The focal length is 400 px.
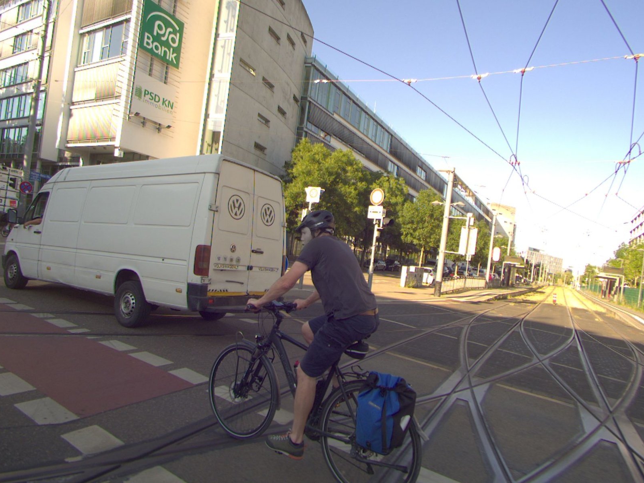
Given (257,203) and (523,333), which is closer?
(257,203)

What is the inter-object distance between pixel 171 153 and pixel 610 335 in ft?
104

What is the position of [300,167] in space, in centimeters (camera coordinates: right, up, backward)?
(-174, 578, -3235)

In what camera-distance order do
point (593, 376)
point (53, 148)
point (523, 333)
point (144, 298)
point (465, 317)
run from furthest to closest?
1. point (53, 148)
2. point (465, 317)
3. point (523, 333)
4. point (593, 376)
5. point (144, 298)

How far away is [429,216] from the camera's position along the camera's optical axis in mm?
31345

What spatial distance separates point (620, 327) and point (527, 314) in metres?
4.13

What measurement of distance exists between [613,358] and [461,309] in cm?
715

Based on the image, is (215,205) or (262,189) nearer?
(215,205)

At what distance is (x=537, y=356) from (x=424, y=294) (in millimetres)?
15003

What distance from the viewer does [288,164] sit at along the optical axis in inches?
1414

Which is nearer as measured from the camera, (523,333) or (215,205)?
(215,205)

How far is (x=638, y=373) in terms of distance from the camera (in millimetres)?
7906

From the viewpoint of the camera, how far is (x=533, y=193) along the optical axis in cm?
1897

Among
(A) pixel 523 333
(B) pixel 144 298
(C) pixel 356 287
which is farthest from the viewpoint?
(A) pixel 523 333

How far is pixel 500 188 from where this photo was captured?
19.8m

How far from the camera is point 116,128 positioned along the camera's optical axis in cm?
2962

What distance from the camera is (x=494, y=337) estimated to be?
9.97 m

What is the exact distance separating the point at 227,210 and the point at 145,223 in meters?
1.59

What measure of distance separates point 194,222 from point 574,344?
1041cm

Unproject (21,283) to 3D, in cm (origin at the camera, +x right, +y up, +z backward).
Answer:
(-590, -81, -779)

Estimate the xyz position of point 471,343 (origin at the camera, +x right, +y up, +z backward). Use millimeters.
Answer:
(3244, -2133, -8547)

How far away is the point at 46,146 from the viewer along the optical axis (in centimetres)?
3812

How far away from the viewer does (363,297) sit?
2463 mm
